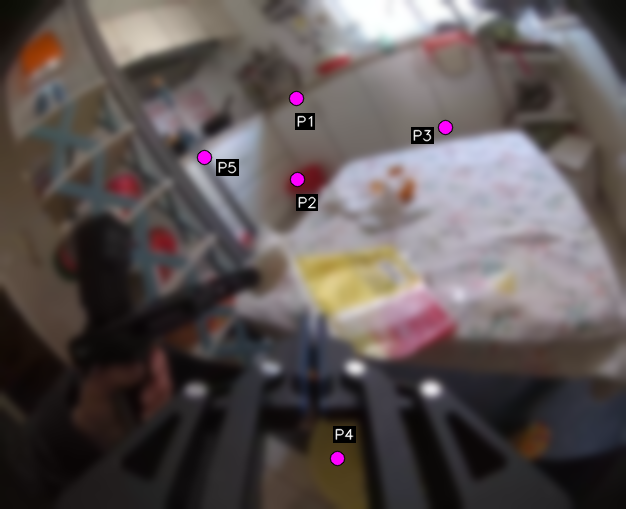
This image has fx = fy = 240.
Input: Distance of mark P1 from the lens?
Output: 1.29 m
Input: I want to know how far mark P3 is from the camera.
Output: 1.02 m
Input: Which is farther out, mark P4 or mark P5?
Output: Mark P5
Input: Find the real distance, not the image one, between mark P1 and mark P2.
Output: 0.56 m
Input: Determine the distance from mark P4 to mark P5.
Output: 0.95 m
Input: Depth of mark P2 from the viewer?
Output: 1.52 m
